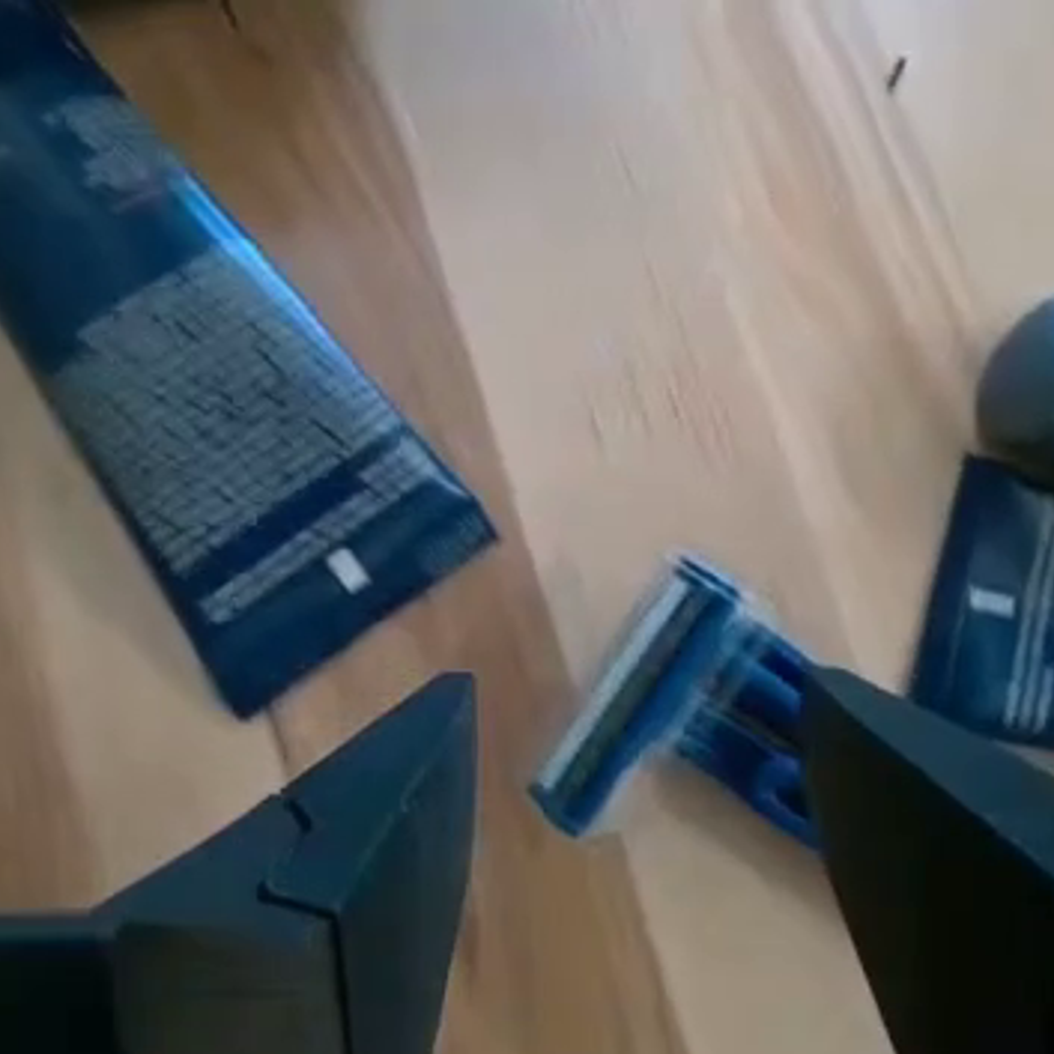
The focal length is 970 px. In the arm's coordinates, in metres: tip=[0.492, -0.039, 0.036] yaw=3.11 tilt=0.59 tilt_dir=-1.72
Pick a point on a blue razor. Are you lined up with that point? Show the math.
Blue razor: at (667, 721)
Where the gripper would land: (624, 711)
Error right in the image ≈ 0.006 m
Error up in the image ≈ -0.002 m
Image right, in the arm's axes = (cos(yaw), sin(yaw)) = (cos(3.11), sin(3.11)) = (-1.000, 0.032)
Image up, in the arm's axes = (-sin(yaw), cos(yaw)) = (-0.032, -1.000)
Move = error right × image right + error up × image up = 0.006 × (-1.000, 0.032) + (-0.002) × (-0.032, -1.000) = (-0.006, 0.002) m
Target = tip + move = (0.492, -0.039) + (-0.006, 0.002) = (0.486, -0.037) m
Distance to move = √((-0.006)² + 0.002²) = 0.006 m
Lined up (within 0.02 m)? 0.006 < 0.02, so yes
